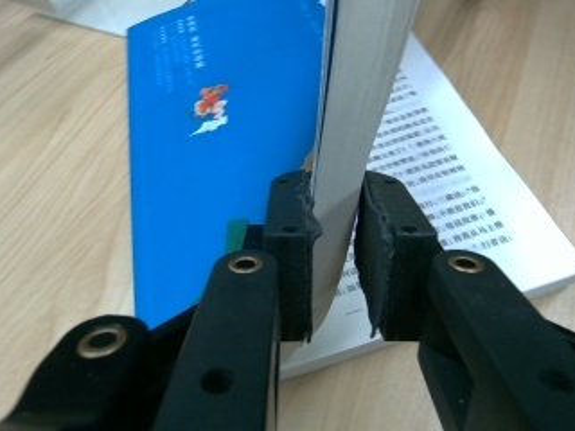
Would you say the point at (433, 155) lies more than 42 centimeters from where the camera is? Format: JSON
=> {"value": false}
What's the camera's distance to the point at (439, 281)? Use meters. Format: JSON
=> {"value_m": 0.071}
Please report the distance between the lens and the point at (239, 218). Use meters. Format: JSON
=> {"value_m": 0.162}
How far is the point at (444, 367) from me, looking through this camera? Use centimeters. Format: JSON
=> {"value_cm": 7.3}
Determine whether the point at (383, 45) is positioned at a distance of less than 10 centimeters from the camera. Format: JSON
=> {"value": true}
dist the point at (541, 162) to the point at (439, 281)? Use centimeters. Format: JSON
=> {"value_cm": 16.3}
